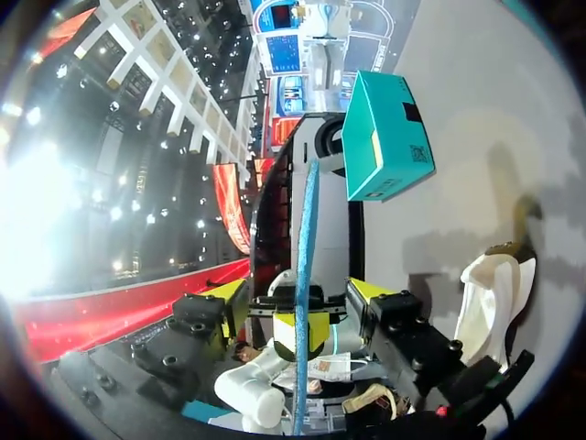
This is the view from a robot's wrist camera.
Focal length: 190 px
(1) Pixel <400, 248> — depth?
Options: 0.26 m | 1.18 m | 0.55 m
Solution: 0.55 m
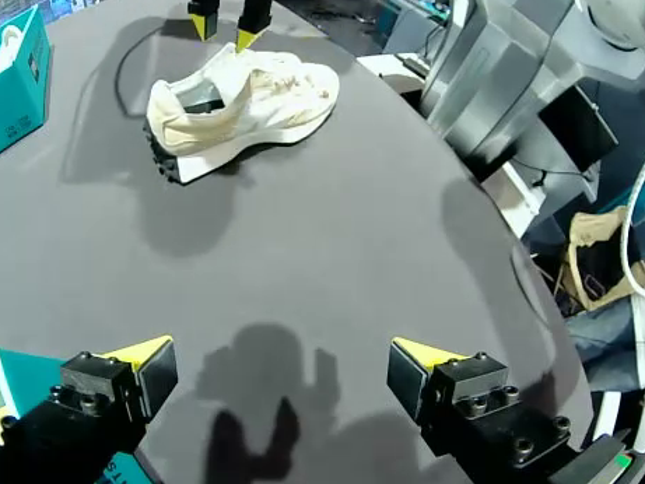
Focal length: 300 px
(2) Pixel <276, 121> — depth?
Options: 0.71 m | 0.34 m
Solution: 0.34 m
